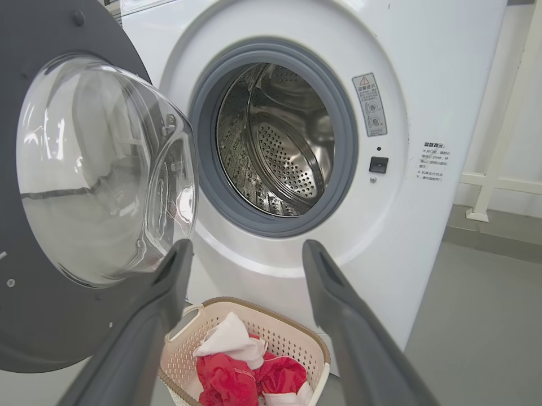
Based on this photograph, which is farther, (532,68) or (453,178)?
(532,68)

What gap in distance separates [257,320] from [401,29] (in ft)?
1.800

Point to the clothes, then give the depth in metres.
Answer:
(239, 372), 0.459 metres

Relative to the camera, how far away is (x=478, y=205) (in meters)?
1.185

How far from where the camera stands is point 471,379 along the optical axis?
0.603 metres

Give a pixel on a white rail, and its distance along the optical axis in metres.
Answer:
[527,186], 1.104 metres

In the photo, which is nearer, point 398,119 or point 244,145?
point 398,119

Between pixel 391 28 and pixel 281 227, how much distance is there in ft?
1.090

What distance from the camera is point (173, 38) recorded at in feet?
1.612

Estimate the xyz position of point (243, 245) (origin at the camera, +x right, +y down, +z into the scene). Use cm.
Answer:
(-6.1, 9.1, 59.6)

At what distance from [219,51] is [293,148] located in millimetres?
424

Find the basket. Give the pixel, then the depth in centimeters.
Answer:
(289,332), 56.1 centimeters

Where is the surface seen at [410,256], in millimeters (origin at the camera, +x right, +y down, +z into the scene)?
(198, 78, 419)

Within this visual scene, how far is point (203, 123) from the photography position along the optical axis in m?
0.567

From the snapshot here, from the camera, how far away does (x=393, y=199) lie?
1.365 ft

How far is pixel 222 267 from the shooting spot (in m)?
0.628

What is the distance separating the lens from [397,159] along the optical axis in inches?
15.88

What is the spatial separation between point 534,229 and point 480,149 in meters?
0.359

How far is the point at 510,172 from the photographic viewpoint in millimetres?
1181

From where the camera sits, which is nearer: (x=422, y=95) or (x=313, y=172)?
(x=422, y=95)
